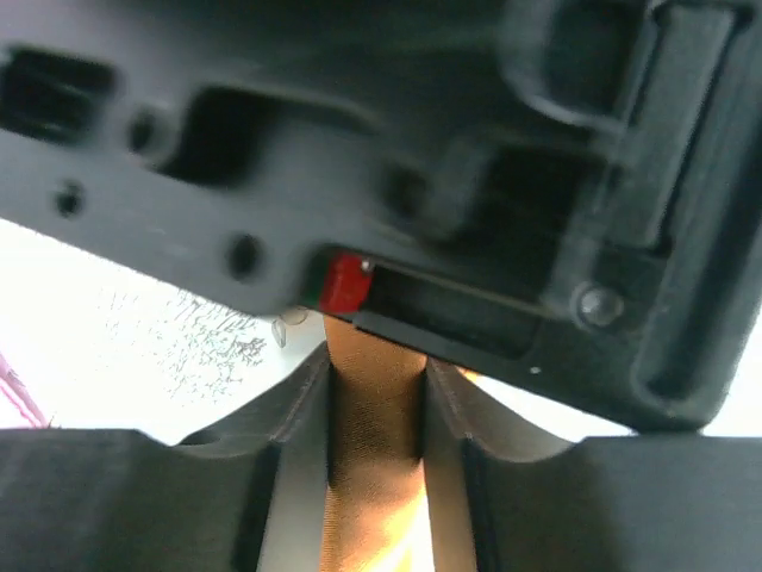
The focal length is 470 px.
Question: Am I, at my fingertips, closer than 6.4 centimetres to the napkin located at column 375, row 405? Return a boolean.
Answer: True

